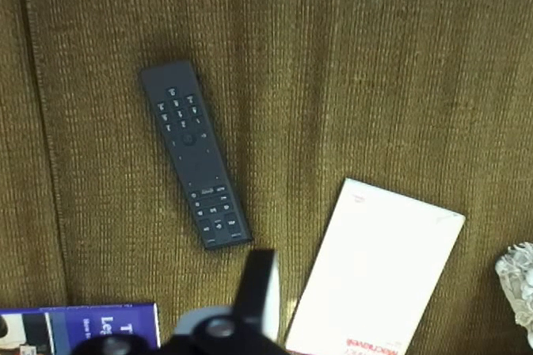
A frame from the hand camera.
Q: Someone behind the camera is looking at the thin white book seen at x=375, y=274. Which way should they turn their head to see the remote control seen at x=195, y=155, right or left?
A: left
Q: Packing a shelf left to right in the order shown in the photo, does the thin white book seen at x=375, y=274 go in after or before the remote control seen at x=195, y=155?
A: after
